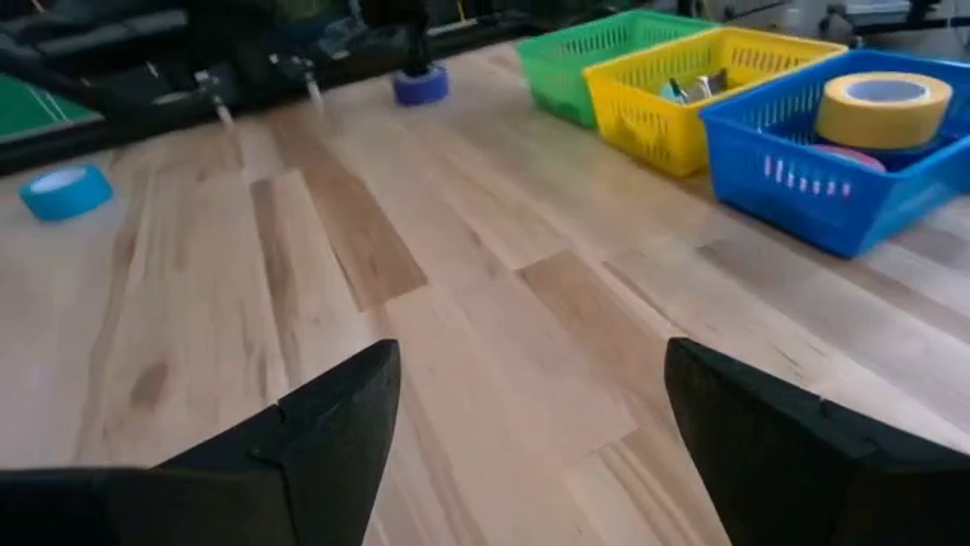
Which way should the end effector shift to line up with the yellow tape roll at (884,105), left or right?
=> The yellow tape roll at (884,105)? right.
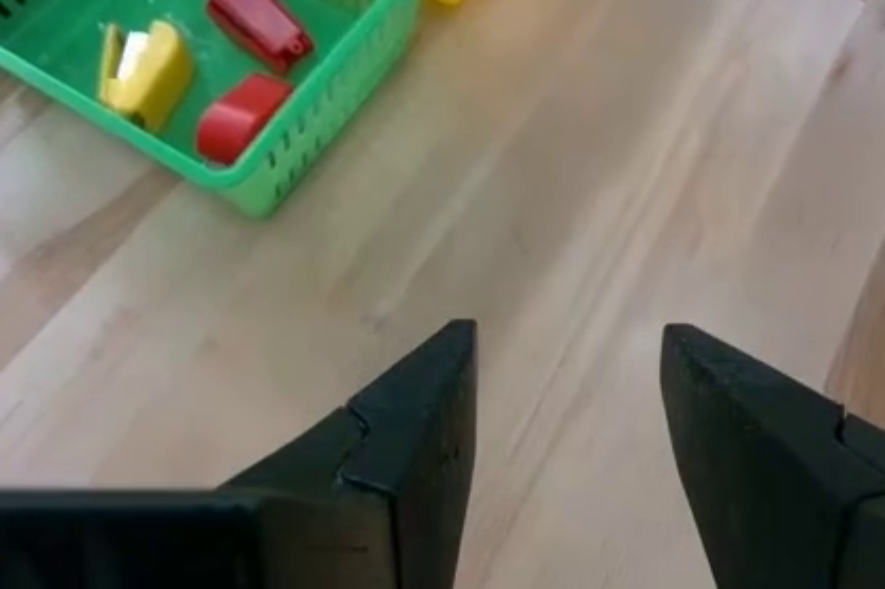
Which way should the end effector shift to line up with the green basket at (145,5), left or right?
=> The green basket at (145,5)? left.
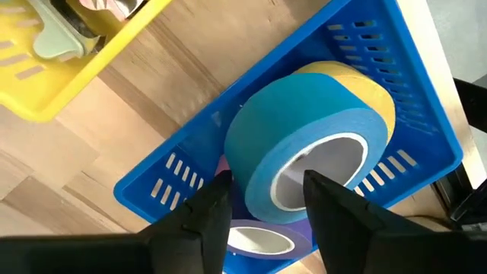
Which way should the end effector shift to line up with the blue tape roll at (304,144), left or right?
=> The blue tape roll at (304,144)? right.
